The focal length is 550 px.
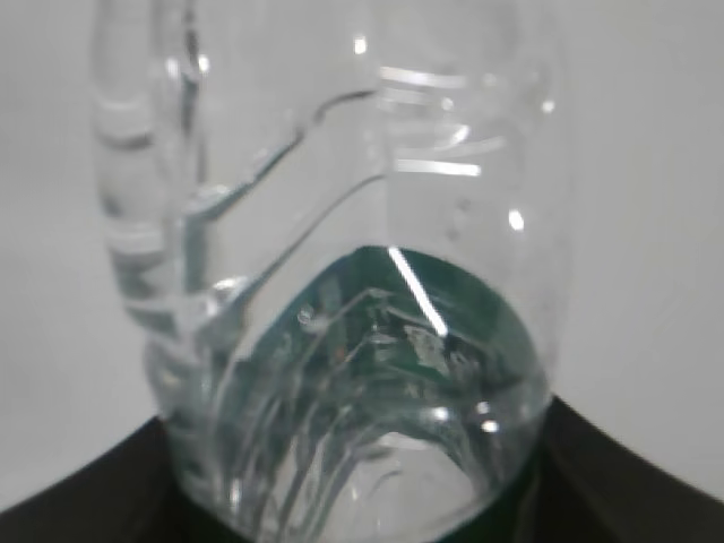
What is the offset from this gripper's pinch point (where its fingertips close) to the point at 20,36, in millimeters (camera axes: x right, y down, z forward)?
(-119, -100, 74)

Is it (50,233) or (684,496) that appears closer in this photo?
(684,496)

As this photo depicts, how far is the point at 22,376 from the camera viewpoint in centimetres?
21.0

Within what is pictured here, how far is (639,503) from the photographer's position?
65 millimetres

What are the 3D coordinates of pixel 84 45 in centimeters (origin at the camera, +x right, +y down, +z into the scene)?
(-11.3, -8.3, 22.5)

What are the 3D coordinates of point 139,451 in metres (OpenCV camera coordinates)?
(-0.031, 0.028, 0.078)

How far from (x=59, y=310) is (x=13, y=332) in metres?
0.022

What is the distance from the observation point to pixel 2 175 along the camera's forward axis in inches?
7.68

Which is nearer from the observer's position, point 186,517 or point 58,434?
point 186,517

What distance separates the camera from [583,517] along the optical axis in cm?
6.4

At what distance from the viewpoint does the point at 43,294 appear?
0.712ft

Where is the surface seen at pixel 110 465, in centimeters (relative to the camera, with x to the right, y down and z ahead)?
(-3.4, 2.9, 7.5)

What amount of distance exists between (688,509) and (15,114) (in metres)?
0.223

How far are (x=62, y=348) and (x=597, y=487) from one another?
8.66 inches

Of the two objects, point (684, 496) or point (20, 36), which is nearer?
point (684, 496)

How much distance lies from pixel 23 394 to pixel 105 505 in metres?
0.178

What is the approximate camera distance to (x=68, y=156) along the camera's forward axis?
223 millimetres

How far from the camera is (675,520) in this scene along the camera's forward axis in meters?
0.061

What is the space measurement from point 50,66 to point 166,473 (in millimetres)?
192

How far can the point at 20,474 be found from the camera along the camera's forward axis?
213 mm

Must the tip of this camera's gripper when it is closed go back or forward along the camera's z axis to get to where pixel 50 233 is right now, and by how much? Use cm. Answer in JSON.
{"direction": "forward", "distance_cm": 9.7}

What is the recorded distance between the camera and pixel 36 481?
221 millimetres

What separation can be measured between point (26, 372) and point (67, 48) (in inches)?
4.94

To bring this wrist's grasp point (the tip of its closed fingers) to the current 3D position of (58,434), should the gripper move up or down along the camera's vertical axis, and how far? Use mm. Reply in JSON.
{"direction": "down", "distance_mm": 50}

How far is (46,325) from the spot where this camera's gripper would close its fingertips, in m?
0.158
